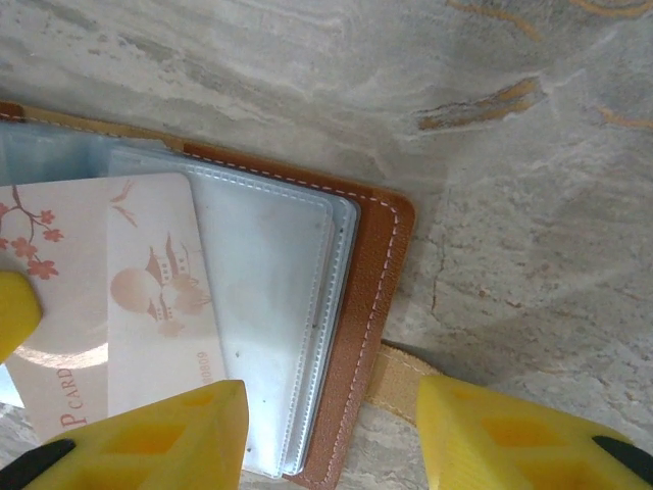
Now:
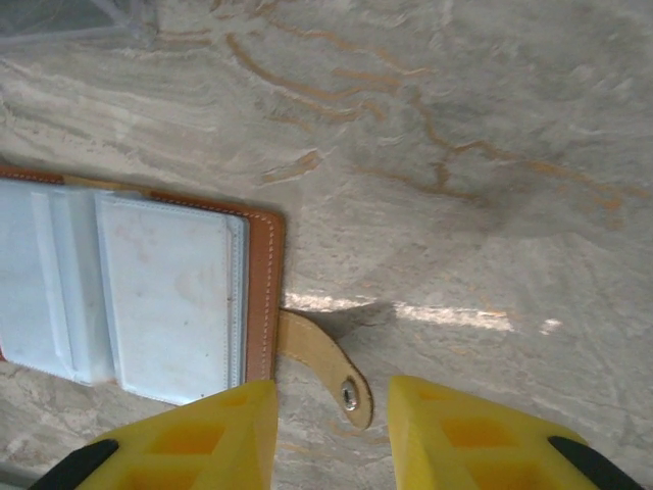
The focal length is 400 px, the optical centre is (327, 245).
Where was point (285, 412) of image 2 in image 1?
[379, 468]
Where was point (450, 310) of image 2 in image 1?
out of view
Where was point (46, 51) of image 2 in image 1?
out of view
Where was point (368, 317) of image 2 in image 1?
[553, 361]
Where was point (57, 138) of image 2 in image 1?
[34, 25]
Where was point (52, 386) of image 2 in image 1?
hidden
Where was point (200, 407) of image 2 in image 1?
on the gripper
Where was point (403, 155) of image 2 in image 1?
out of view
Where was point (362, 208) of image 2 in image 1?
[599, 189]
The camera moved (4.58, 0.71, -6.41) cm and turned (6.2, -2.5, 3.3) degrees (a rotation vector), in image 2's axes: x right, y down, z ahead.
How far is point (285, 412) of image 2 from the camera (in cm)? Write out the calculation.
In image 1: (379, 468)
Lens distortion: small
Corrected for the turn = (379, 468) rotated by (-6.2, 2.5, -3.3) degrees = (416, 526)
Parallax in x = 416 - 285 = 131 px
Pixels from centre = 416 - 327 = 89 px
Depth = (focal length × move right - pixels from centre × move ahead) / parallax = (400 × 4.58 - 89 × (-6.41)) / 131 = (1832 - (-570.49)) / 131 = 2402.49 / 131 = 18.3 cm
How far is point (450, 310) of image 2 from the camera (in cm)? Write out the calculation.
In image 1: out of view, so can't triangulate
Depth by eye ≈ 14.6 cm
